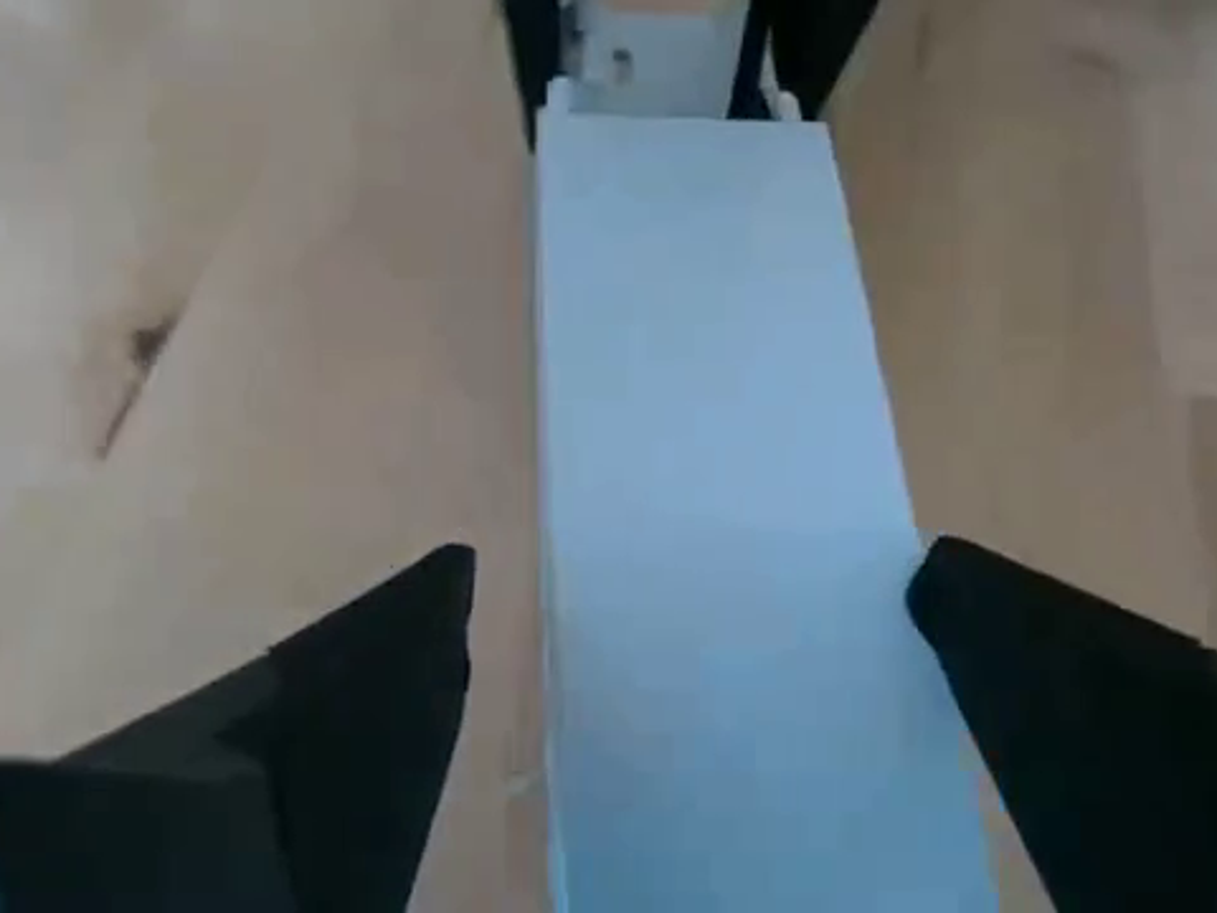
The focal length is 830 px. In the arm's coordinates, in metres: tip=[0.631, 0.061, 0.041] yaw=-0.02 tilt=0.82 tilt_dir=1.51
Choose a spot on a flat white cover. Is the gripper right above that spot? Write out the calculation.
Flat white cover: at (708, 483)
Spot straight below the gripper: (706, 599)
Offset right in the image: about 0.000 m
Offset up in the image: about 0.014 m
Image right, in the arm's axes = (cos(yaw), sin(yaw)) = (cos(-0.02), sin(-0.02)) = (1.000, -0.020)
Image up, in the arm's axes = (-sin(yaw), cos(yaw)) = (0.020, 1.000)
Move = offset right * image right + offset up * image up = 0.000 * (1.000, -0.020) + 0.014 * (0.020, 1.000) = (0.000, 0.014) m
New position = tip + move = (0.631, 0.061) + (0.000, 0.014) = (0.631, 0.075) m
Distance to move = sqrt(0.000^2 + 0.014^2) = 0.014 m
Lined up (within 0.02 m)? 0.014 < 0.02, so yes
